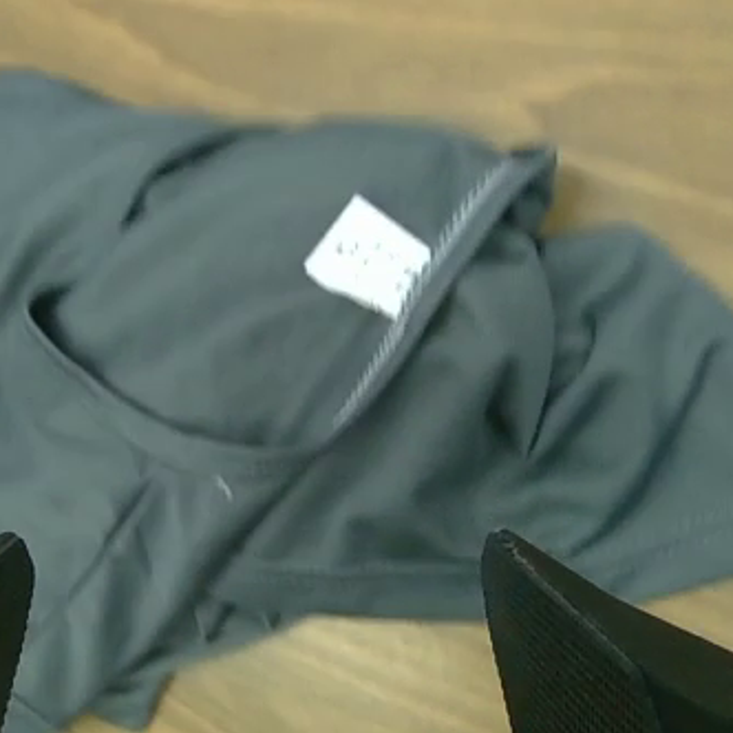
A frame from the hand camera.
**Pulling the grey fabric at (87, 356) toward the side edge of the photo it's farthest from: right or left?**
right

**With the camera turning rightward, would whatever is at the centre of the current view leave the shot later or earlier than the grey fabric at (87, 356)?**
later

